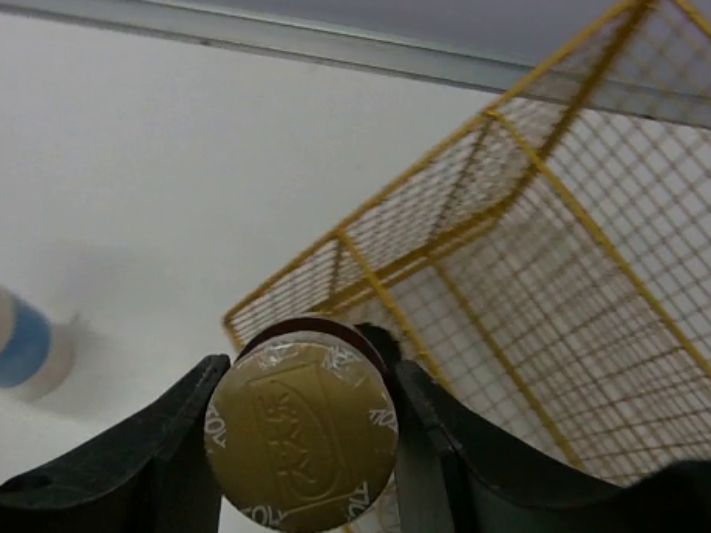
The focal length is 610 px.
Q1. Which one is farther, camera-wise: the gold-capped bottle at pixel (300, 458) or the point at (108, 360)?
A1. The point at (108, 360)

